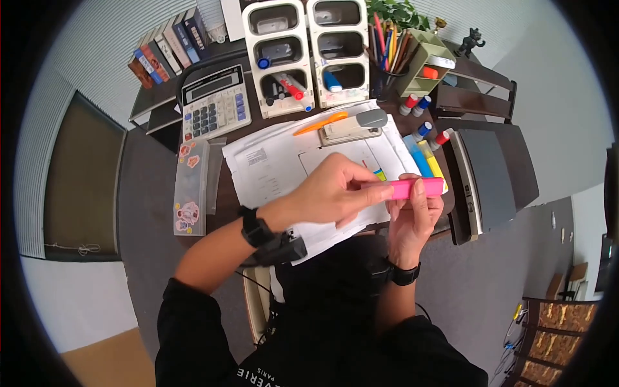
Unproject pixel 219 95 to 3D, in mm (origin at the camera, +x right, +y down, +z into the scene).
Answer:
(-213, -214, 357)

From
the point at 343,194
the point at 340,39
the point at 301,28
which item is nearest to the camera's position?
the point at 343,194

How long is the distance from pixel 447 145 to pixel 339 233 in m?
0.476

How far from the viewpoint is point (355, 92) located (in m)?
0.354

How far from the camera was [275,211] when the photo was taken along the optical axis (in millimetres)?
230

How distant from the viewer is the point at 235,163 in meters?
0.343

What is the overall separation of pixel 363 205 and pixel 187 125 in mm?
389

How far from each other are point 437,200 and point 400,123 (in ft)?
0.719

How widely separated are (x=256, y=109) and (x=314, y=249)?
0.301 meters

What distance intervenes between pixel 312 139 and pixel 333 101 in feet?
0.304

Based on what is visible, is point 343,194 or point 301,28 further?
point 301,28

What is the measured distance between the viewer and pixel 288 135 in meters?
0.355

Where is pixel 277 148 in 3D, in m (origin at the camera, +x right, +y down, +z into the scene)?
(-0.073, -0.083, 0.351)

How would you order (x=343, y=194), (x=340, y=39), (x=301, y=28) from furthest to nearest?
(x=340, y=39), (x=301, y=28), (x=343, y=194)

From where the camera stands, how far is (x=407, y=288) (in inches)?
11.66

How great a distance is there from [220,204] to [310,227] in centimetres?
16.9

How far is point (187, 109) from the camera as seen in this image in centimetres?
35.3

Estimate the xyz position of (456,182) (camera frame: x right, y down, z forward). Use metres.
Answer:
(0.442, -0.037, 0.520)

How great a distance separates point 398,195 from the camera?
0.792 ft

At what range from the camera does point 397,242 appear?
272 mm

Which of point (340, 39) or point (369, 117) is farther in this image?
point (340, 39)

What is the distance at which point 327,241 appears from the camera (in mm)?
327

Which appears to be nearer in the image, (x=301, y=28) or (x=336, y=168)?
(x=336, y=168)
